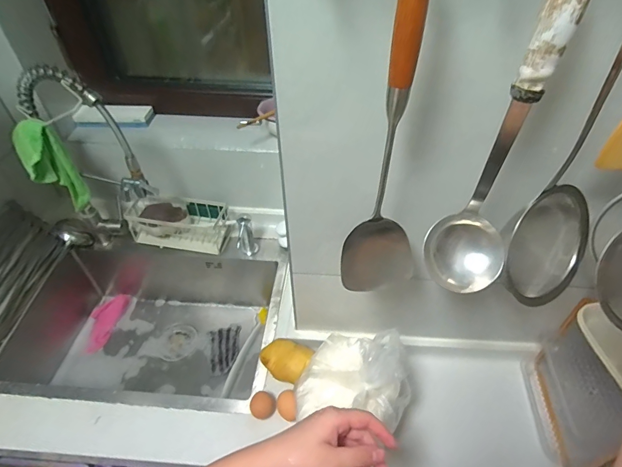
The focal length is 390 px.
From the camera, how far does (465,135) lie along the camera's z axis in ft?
1.458

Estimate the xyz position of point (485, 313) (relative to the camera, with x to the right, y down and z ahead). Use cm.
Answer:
(33.5, 15.2, 72.7)

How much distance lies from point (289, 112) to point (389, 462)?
1.931 feet

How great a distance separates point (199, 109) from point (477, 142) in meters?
0.740

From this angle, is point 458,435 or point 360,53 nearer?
point 360,53

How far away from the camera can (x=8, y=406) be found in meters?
0.702

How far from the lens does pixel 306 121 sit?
463 millimetres

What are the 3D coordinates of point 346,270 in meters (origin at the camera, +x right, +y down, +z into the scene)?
(0.046, 0.046, 0.490)

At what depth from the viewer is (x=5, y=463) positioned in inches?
29.29

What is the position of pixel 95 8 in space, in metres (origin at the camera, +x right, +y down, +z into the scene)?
(-0.484, -0.505, 0.896)

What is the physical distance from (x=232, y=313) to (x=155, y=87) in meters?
0.620

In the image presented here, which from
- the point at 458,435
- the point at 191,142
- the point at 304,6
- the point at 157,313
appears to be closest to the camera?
the point at 304,6

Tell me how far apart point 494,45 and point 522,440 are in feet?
2.064

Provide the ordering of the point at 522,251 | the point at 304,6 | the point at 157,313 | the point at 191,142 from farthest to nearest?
1. the point at 157,313
2. the point at 191,142
3. the point at 522,251
4. the point at 304,6

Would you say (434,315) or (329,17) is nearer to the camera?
(329,17)

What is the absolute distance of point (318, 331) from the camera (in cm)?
75.7

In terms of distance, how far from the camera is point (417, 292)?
0.713 m

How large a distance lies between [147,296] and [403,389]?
79.5 cm

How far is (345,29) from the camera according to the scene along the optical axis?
15.14 inches

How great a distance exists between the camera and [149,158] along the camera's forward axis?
90.3 cm

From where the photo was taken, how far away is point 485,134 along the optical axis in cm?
43.7

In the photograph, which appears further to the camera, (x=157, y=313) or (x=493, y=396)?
(x=157, y=313)

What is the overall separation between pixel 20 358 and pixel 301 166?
0.727 m
